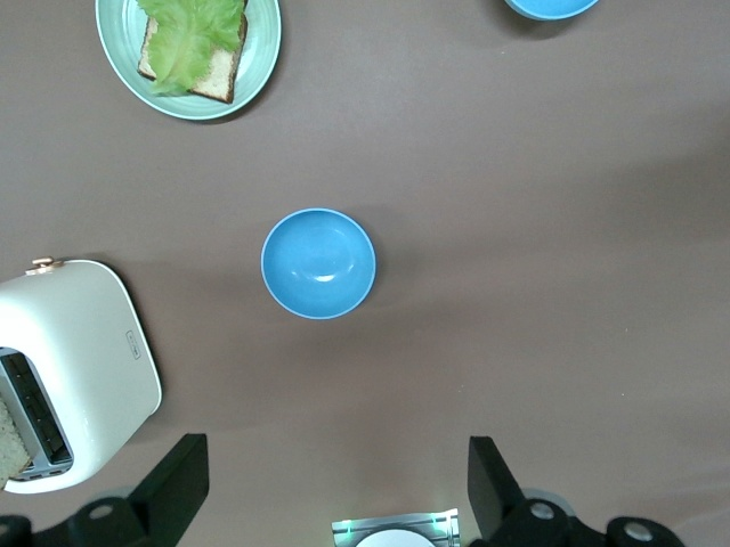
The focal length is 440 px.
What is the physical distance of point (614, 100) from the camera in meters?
0.523

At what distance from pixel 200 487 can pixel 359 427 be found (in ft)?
1.690

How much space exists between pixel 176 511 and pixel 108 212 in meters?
0.529

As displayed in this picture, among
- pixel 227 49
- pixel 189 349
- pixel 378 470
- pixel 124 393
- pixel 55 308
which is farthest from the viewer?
pixel 378 470

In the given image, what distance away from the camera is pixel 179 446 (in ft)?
0.453

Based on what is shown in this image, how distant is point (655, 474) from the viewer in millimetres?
659

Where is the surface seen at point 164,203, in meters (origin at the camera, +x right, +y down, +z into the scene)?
(-0.255, -0.094, 0.551)

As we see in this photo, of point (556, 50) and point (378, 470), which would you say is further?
point (378, 470)

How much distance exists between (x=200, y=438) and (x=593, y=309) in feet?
1.873

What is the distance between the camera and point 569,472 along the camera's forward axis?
2.155 ft

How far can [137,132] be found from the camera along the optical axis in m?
0.529

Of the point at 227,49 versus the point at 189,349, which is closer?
the point at 227,49

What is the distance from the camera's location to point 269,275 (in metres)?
0.534

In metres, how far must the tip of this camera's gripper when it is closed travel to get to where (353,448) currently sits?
0.515

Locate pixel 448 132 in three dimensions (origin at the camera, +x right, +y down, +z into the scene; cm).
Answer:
(9.7, -17.6, 53.1)

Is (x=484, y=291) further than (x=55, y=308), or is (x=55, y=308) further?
(x=484, y=291)

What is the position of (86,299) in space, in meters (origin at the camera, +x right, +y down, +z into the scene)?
(-0.322, 0.024, 0.499)

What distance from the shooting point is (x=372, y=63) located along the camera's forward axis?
51.1 centimetres

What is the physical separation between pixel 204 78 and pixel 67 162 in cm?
20.7

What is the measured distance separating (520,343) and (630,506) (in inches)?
13.14

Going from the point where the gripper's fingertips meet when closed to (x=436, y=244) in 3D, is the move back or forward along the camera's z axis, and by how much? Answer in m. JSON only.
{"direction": "forward", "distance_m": 0.403}

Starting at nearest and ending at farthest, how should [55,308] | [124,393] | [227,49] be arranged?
1. [55,308]
2. [227,49]
3. [124,393]

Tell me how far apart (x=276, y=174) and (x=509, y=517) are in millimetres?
497

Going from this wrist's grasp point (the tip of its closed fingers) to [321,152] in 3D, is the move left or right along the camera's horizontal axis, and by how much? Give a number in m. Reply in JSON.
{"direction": "left", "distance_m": 0.047}

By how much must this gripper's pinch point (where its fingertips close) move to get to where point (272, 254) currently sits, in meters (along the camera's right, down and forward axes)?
(-0.106, -0.091, 0.370)

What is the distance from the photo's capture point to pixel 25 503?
2.188 feet

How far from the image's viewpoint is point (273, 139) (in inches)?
20.95
